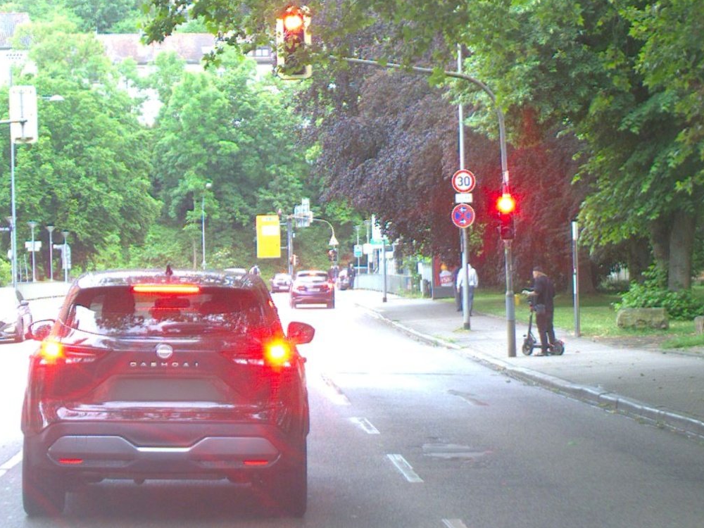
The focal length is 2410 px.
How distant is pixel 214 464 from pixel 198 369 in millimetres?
602

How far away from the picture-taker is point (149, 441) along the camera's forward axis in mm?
14460

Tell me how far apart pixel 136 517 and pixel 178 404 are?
1194 millimetres

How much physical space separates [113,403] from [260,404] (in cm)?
88

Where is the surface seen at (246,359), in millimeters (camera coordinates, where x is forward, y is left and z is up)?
(14578, 642, -573)

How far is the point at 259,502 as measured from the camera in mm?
14474

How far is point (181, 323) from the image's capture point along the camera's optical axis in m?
14.6

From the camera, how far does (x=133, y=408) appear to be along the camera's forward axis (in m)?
14.5

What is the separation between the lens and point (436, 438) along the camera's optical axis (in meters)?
23.7

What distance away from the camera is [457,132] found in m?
77.0

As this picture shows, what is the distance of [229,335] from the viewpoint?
574 inches

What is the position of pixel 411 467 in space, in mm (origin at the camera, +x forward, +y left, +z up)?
(19831, -489, -1656)

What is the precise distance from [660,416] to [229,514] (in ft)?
41.9

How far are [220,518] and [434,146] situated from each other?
61.5 metres

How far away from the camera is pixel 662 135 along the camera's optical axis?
191 ft

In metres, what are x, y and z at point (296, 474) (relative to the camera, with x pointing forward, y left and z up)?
(14.57, 0.33, -1.26)

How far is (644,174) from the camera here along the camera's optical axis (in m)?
57.7

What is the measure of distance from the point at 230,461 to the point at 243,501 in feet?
0.84
